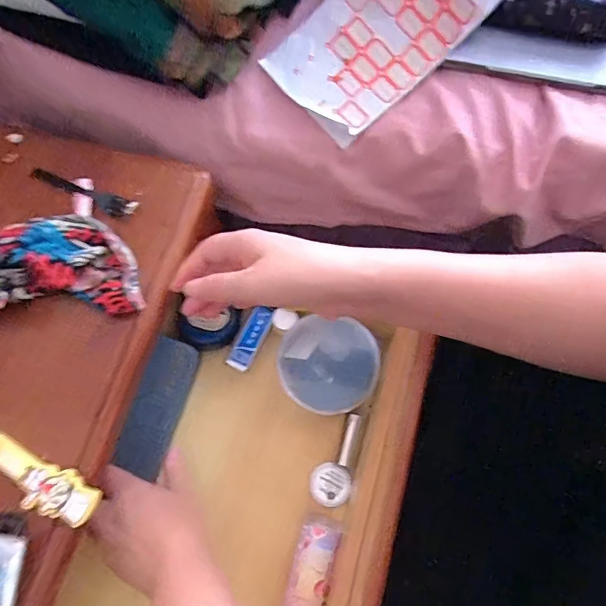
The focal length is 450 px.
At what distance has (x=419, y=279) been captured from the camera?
28.7cm

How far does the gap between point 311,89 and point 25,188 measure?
0.27 m

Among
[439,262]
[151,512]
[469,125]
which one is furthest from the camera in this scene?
[469,125]

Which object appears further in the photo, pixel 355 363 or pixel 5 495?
pixel 355 363

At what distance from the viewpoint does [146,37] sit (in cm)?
36.9

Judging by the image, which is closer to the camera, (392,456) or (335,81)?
(392,456)

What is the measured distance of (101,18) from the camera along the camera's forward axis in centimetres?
36.5

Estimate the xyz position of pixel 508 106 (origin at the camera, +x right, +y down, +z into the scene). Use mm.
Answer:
(192, -184, 422)

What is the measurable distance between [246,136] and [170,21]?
0.11 meters

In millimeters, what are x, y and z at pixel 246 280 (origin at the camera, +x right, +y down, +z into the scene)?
(-37, -15, 295)

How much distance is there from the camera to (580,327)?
0.28 meters

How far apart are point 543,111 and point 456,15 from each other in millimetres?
118

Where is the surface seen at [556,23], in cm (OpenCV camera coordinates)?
(23.6, -26.0, 42.1)

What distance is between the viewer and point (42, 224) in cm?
35.6

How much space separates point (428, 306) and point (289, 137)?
23.5 centimetres

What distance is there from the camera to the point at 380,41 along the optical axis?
1.411 ft

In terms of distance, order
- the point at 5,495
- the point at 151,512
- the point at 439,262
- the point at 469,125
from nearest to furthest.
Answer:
the point at 439,262 → the point at 5,495 → the point at 151,512 → the point at 469,125

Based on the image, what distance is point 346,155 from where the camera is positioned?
0.44 m

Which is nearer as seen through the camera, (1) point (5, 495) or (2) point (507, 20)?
(1) point (5, 495)

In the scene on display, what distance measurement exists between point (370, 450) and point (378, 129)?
30.1 centimetres

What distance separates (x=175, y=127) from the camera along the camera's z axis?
438 millimetres

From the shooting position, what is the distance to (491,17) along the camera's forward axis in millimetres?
433

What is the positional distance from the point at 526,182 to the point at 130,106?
379 mm
